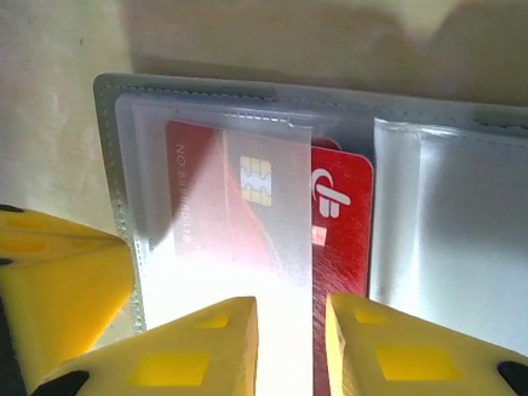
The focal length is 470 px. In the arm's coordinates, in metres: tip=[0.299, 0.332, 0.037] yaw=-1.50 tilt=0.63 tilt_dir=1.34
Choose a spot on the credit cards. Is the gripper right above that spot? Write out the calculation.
Credit cards: pixel (343, 216)
Going straight down, the gripper lands at: (327, 284)
Gap right in the image ≈ 0.004 m
Gap up in the image ≈ 0.018 m
Image right, in the arm's axes = (cos(yaw), sin(yaw)) = (cos(-1.50), sin(-1.50)) = (0.071, -0.997)
Image up, in the arm's axes = (-sin(yaw), cos(yaw)) = (0.997, 0.071)
Move = gap right · image right + gap up · image up = 0.004 · (0.071, -0.997) + 0.018 · (0.997, 0.071) = (0.018, -0.003) m
Goal = tip + move = (0.299, 0.332) + (0.018, -0.003) = (0.317, 0.329) m
Distance to move = √(0.018² + (-0.003)²) = 0.018 m
Lined up (within 0.02 m)? 0.018 < 0.02, so yes
